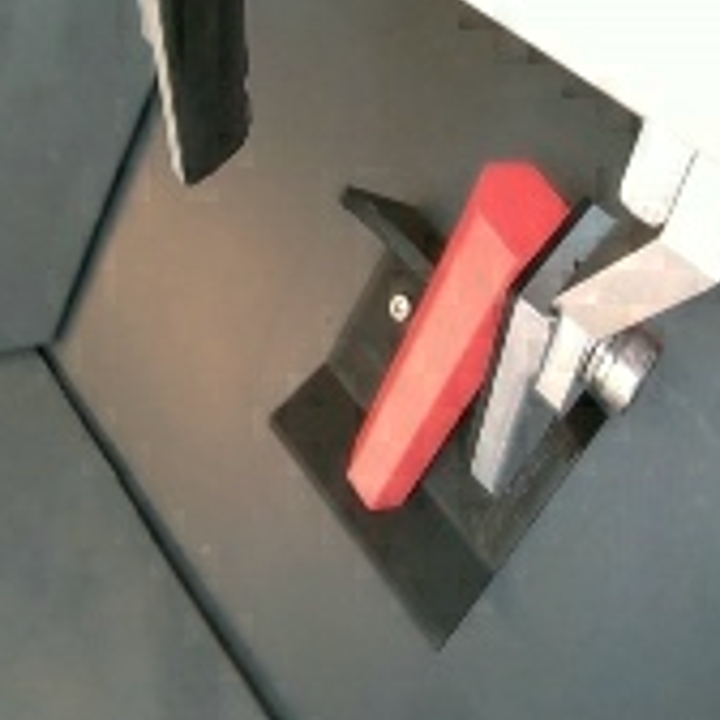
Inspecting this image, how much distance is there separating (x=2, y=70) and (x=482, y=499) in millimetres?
330

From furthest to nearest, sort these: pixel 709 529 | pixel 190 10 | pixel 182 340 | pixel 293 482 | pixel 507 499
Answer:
1. pixel 182 340
2. pixel 293 482
3. pixel 507 499
4. pixel 709 529
5. pixel 190 10

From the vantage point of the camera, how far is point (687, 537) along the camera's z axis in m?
0.295

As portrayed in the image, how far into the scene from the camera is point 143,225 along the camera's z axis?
0.421m

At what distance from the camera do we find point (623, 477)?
30.5 cm

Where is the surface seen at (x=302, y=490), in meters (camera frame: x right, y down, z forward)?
(-0.033, 0.056, 0.379)

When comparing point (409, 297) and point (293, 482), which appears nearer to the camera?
point (409, 297)

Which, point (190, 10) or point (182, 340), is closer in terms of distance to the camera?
point (190, 10)

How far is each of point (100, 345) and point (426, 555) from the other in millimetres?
252

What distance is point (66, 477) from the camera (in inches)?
16.91

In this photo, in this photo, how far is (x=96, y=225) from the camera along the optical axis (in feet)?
1.440

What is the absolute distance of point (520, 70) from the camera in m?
0.317

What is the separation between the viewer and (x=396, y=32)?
34.2 centimetres

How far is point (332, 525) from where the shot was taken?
1.218 feet

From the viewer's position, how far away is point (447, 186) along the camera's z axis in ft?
1.097

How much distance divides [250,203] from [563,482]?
0.204 metres

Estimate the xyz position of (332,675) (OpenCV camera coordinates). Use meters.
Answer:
(-0.016, 0.136, 0.376)

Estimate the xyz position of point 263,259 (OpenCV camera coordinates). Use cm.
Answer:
(-5.5, -4.3, 38.2)

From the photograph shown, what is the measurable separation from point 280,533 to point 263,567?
0.021 m

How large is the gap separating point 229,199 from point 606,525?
0.791 ft

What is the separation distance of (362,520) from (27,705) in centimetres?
22.4

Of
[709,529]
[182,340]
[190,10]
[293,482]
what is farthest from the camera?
[182,340]

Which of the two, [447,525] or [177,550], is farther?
[177,550]
